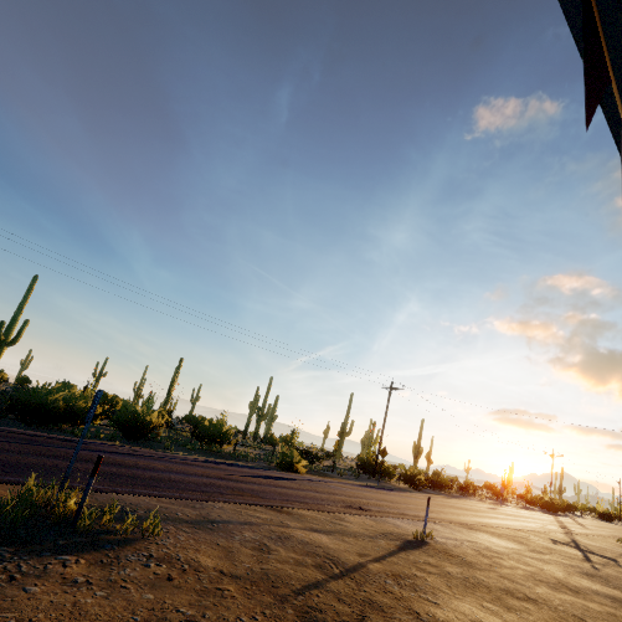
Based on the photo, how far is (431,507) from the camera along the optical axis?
18.6 m

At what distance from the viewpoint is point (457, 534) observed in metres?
12.4

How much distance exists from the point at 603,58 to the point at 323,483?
19358 millimetres

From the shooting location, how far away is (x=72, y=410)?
17.4 m

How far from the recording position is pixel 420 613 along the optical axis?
502 centimetres

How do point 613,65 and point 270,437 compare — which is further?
point 270,437

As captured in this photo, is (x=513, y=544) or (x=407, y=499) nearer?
(x=513, y=544)

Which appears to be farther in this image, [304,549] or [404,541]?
[404,541]

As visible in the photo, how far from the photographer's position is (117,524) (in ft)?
19.5

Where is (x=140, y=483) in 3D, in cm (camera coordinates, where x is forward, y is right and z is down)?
(894, -373, 389)

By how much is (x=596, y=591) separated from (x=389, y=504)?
306 inches

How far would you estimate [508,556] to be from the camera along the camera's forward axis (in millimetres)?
10389

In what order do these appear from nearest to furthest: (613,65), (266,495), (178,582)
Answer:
(613,65)
(178,582)
(266,495)

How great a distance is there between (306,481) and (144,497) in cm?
1095

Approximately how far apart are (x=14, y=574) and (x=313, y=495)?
33.7 ft

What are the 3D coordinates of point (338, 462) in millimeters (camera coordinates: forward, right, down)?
(43839, 3298, 17382)

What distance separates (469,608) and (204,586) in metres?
4.08

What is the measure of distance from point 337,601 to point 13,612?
3427 mm

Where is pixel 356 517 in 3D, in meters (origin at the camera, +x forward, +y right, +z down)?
(11.16, 1.39, 6.07)

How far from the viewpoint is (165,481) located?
32.4 ft

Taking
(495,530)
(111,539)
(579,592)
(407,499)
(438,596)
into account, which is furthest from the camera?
(407,499)

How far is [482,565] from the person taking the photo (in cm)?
872

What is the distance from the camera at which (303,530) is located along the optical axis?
804 centimetres
